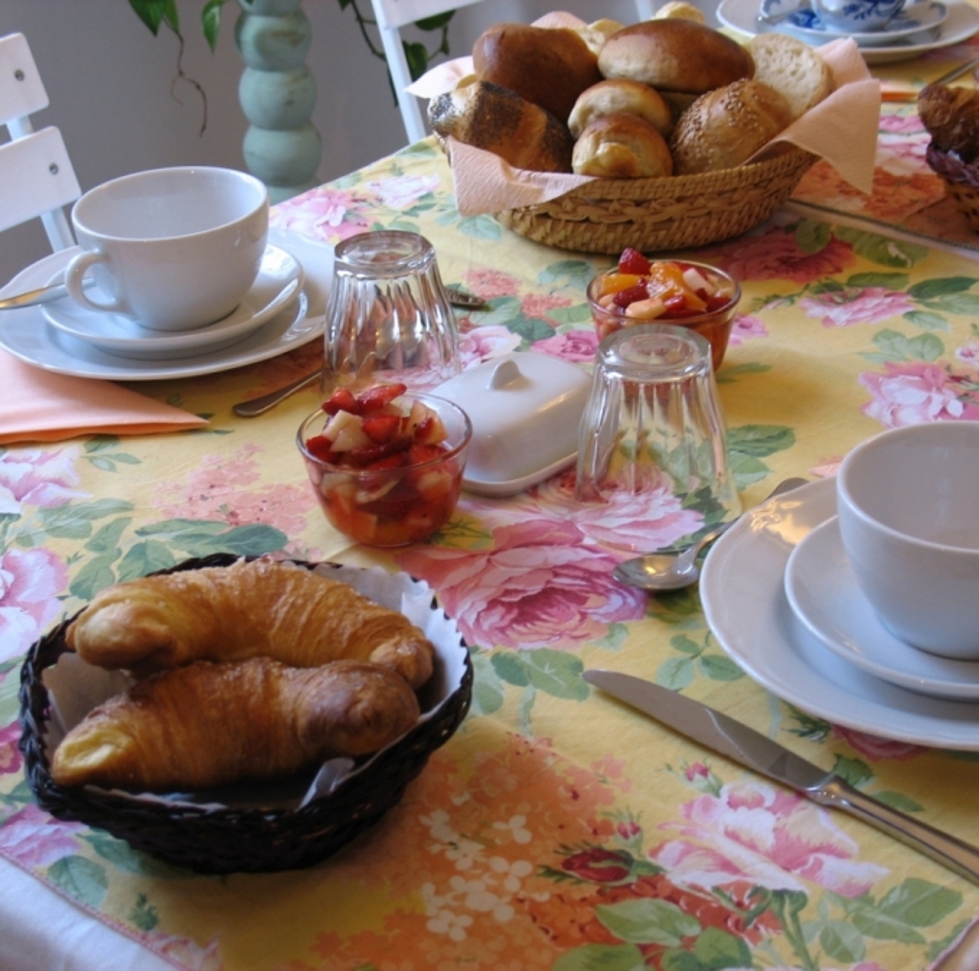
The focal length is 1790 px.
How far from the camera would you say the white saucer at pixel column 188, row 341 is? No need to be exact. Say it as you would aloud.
one hundred sixteen centimetres
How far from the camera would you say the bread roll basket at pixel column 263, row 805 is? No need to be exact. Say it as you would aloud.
seventy-seven centimetres
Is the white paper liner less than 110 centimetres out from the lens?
yes
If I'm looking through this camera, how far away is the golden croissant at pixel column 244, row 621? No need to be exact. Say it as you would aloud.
eighty centimetres
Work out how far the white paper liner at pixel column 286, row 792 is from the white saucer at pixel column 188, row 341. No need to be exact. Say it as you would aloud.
forty-six centimetres
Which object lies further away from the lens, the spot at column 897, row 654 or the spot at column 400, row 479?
the spot at column 400, row 479
